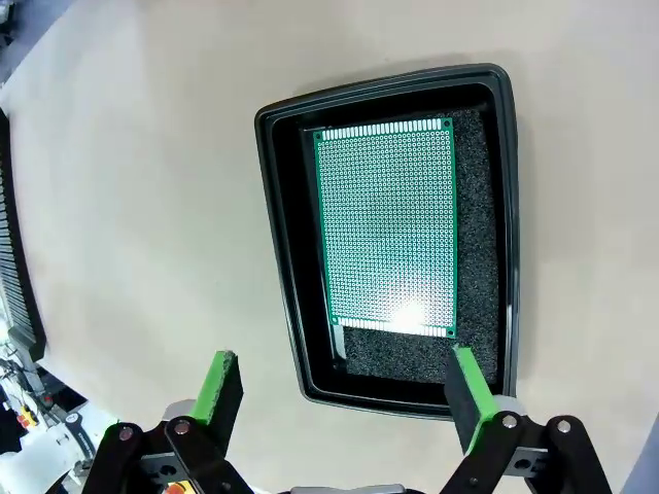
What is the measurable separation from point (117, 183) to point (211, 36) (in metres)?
0.18

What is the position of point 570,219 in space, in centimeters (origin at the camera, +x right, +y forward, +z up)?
(12.8, 16.9, 2.0)

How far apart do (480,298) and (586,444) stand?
121 mm

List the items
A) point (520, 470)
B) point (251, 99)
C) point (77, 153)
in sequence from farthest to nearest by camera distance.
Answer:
point (77, 153) > point (251, 99) > point (520, 470)

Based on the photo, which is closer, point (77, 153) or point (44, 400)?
point (77, 153)

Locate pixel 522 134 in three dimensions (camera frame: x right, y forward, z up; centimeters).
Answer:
(10.1, 17.0, 6.4)

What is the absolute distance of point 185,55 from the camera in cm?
24.9

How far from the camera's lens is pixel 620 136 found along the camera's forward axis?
14.5 cm

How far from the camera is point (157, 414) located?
40.8 cm

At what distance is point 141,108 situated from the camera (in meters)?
0.28

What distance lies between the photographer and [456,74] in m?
0.15

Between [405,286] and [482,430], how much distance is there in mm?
126

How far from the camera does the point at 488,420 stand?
89 millimetres

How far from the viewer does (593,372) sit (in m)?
0.18

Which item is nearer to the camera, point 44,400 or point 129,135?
point 129,135

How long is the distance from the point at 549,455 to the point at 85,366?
618mm

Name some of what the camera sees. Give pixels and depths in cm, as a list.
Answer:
- PCB (388,227): 20.4 cm
- black tray (280,248): 21.4 cm

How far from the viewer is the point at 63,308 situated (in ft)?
1.54
